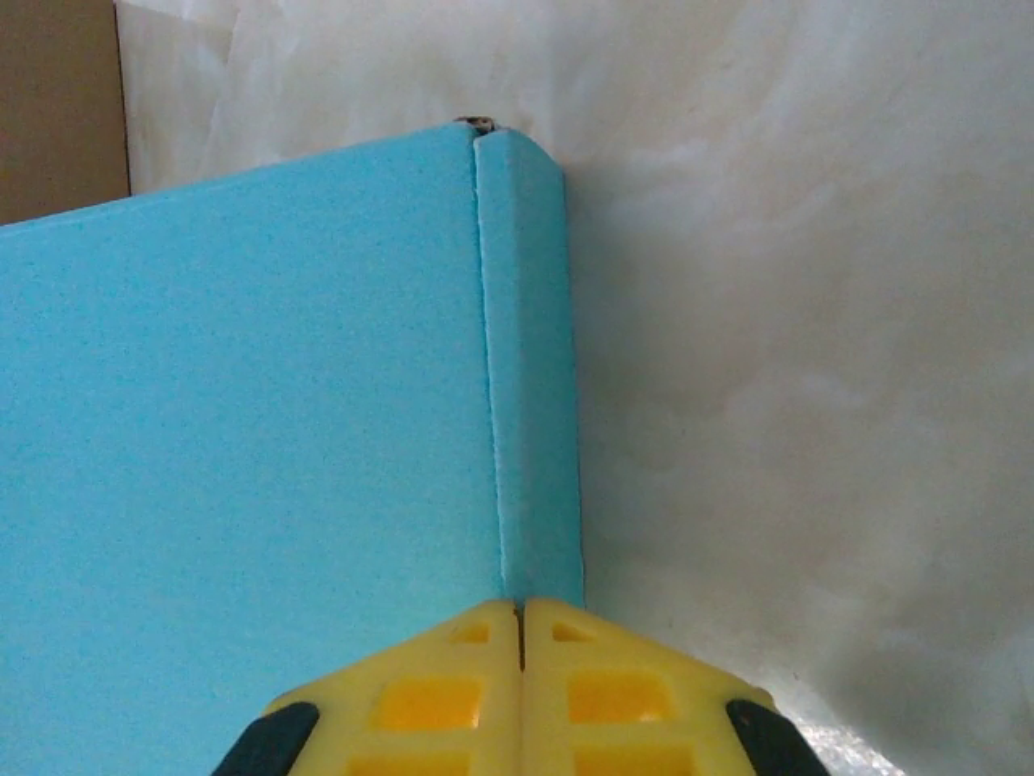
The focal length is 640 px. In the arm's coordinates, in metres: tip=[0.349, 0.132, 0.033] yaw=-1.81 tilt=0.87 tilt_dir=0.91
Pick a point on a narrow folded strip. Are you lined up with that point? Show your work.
Narrow folded strip: pixel (533, 356)
Going straight down, the gripper lands at: (626, 585)
Gap right in the picture ≈ -0.005 m
Gap up in the picture ≈ 0.040 m
Picture right, in the arm's axes = (cos(yaw), sin(yaw)) = (cos(-1.81), sin(-1.81)) = (-0.237, -0.972)
Picture up, in the arm's axes = (-sin(yaw), cos(yaw)) = (0.972, -0.237)
Move = gap right · picture right + gap up · picture up = -0.005 · (-0.237, -0.972) + 0.040 · (0.972, -0.237) = (0.040, -0.005) m
New position = tip + move = (0.349, 0.132) + (0.040, -0.005) = (0.389, 0.127) m
Length of the move = √(0.040² + (-0.005)²) = 0.040 m
Lined up (within 0.02 m)? 0.040 ≥ 0.02, so no
